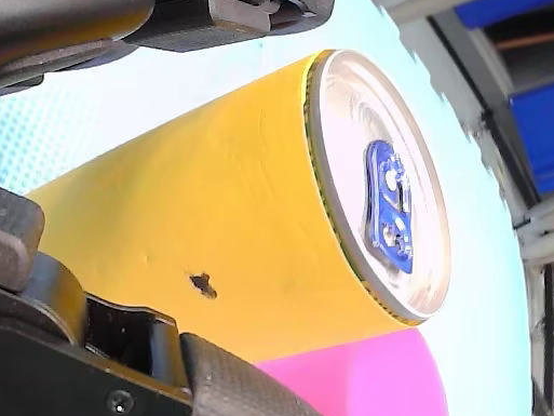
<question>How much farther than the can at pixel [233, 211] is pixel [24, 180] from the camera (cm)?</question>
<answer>11.1 centimeters</answer>
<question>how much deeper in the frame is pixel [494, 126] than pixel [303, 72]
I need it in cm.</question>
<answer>304.4 centimeters</answer>
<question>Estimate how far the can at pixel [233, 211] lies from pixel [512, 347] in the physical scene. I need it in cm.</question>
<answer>59.3 centimeters</answer>
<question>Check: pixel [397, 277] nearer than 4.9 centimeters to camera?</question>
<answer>no</answer>
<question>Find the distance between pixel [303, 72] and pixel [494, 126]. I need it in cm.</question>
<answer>322.2 centimeters</answer>
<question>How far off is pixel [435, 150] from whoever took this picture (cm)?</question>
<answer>58.6 centimeters</answer>
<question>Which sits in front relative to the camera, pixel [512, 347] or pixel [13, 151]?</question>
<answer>pixel [13, 151]</answer>
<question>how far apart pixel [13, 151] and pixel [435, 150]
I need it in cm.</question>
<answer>42.0 centimeters</answer>
